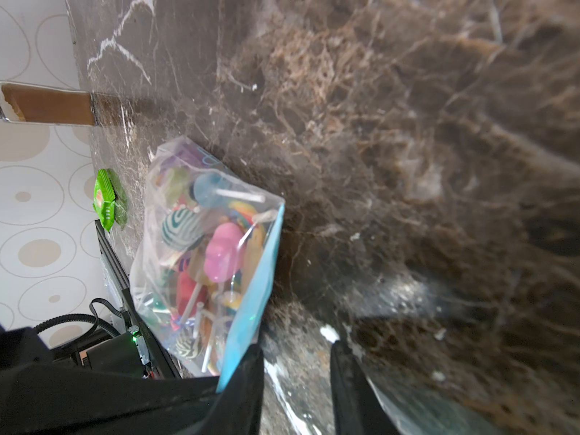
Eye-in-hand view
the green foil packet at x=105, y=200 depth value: 337 millimeters.
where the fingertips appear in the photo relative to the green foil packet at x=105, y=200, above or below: Below.
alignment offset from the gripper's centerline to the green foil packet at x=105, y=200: 267 millimeters to the left and 44 millimeters down.
